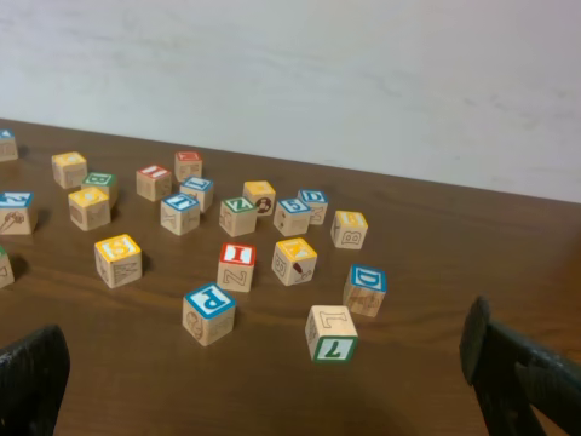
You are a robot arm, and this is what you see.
**Depth-wise, which is further back, point (122, 393) or point (251, 308)?**
point (251, 308)

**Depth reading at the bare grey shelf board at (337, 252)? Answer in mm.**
no bare grey shelf board in this image

**Work out how far the green block at (331, 333) is from the camera's viewpoint. Answer in mm.**
about 288 millimetres

